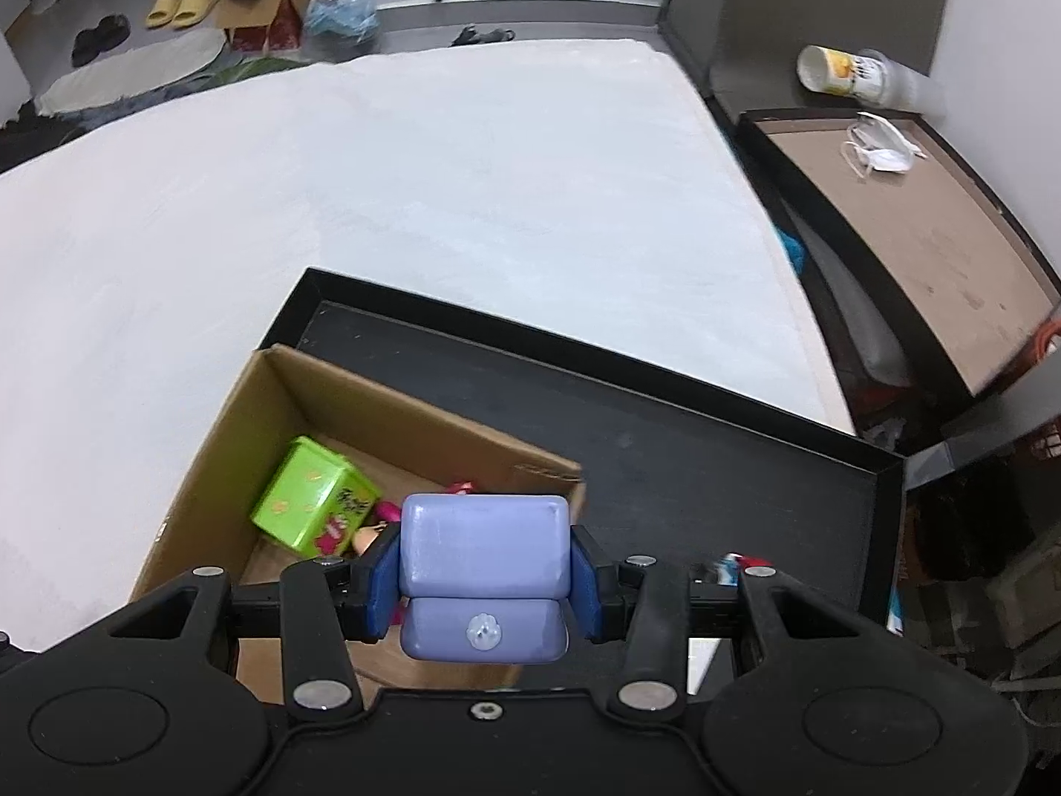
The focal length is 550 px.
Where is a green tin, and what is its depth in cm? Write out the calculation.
Position in the image: (312, 498)
Endpoints: (272, 478), (358, 528)
Apparent size = √((358 - 272)² + (528 - 478)²) = 99 px
True size ≈ 4.9 cm
Distance = focal length · true size / apparent size = 550 · 4.9 / 99 = 27.2 cm
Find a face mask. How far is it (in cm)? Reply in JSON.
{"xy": [878, 146], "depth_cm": 48.8}
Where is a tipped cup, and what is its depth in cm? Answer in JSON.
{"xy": [850, 72], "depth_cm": 47.2}
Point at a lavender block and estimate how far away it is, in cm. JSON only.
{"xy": [482, 555], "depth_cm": 11.9}
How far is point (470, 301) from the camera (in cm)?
36.5
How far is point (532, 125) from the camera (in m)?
0.44
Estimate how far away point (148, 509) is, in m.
0.30
